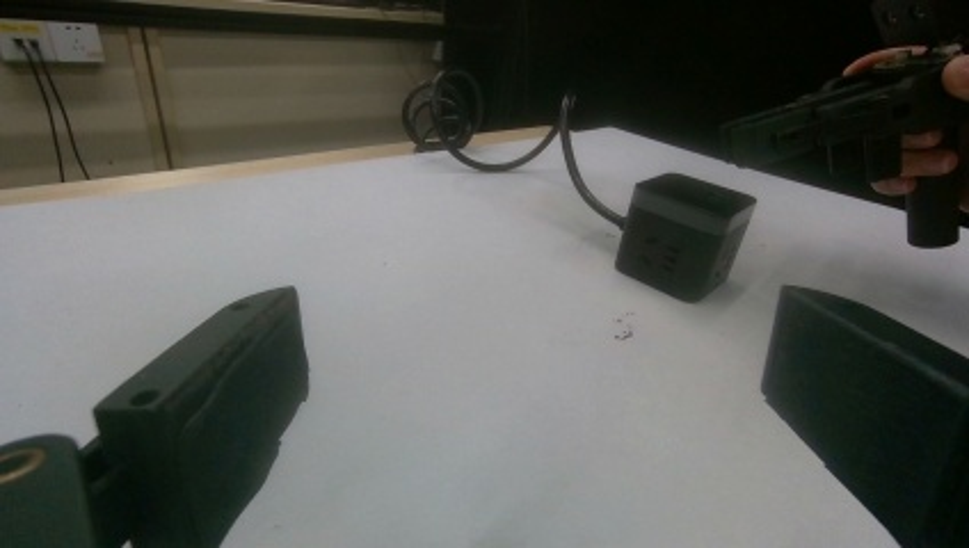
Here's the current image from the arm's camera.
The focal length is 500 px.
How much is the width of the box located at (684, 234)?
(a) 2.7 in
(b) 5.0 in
a
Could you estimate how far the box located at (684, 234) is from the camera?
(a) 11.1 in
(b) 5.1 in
a
